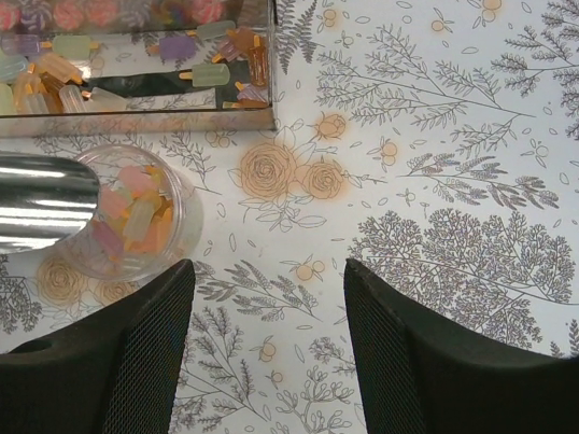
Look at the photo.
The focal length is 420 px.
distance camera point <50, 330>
About 30.4 cm from the camera.
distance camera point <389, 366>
About 9.3 cm from the camera.
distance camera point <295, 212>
About 30.4 cm from the camera.
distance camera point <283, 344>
About 30.0 cm from the camera.
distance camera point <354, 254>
About 30.2 cm from the camera.
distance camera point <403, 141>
About 30.5 cm from the camera.
